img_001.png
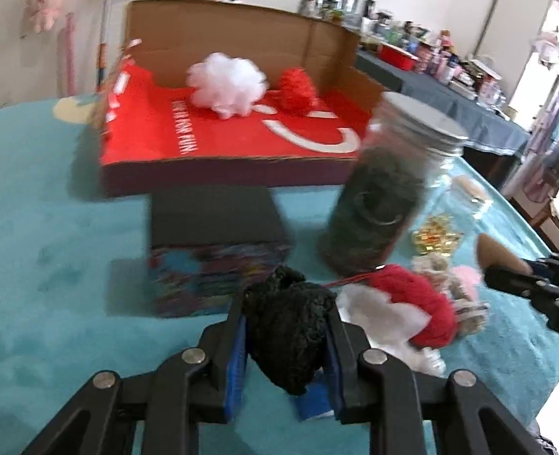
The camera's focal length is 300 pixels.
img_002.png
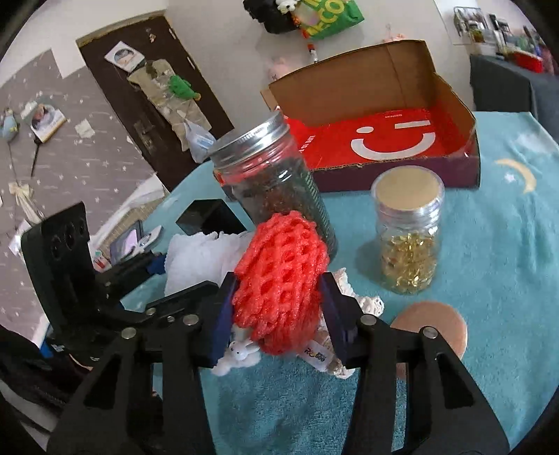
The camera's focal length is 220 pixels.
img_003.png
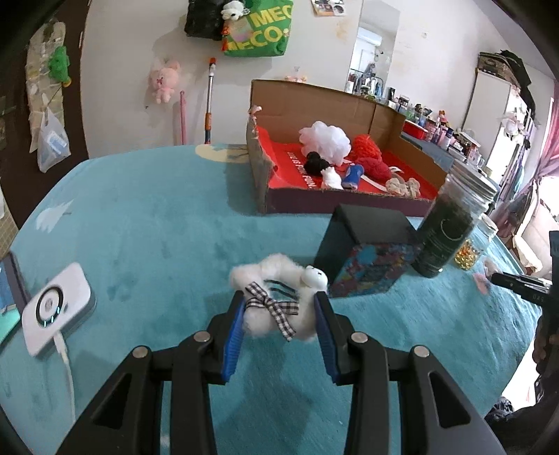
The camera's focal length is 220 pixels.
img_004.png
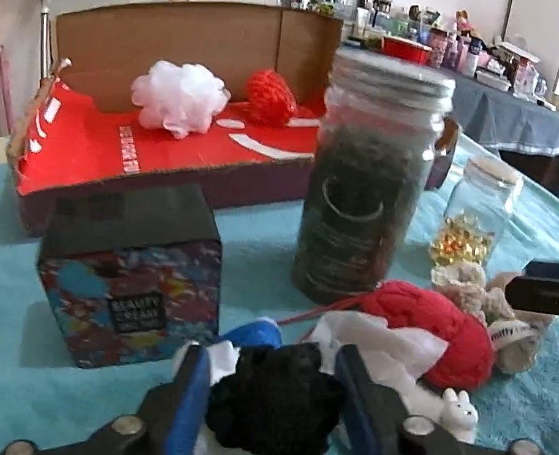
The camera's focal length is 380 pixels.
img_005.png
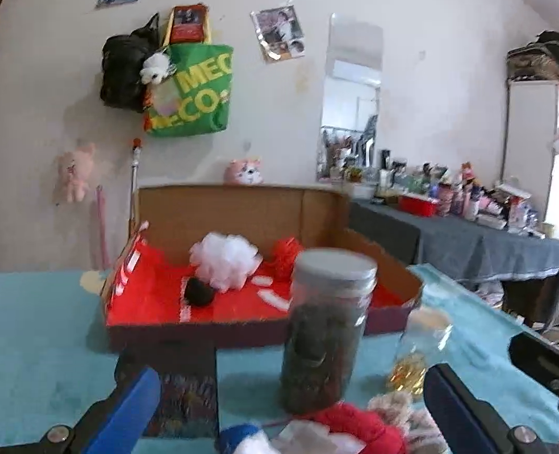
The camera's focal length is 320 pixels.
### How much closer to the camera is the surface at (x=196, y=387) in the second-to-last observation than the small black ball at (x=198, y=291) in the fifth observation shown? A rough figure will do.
292mm

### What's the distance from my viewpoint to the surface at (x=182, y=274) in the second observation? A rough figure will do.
Roughly 141mm

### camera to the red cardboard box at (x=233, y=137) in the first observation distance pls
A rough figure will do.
Roughly 320mm

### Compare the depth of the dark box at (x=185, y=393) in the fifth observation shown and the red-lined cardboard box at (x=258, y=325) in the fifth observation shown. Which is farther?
The red-lined cardboard box

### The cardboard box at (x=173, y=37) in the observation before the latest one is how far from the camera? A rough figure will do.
Roughly 404mm

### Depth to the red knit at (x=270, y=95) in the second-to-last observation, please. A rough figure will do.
Roughly 410mm

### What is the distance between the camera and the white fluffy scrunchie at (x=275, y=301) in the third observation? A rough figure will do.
Roughly 118mm

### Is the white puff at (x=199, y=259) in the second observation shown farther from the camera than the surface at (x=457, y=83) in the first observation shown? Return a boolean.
False

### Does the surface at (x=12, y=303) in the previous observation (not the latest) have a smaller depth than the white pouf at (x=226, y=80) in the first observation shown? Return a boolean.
True

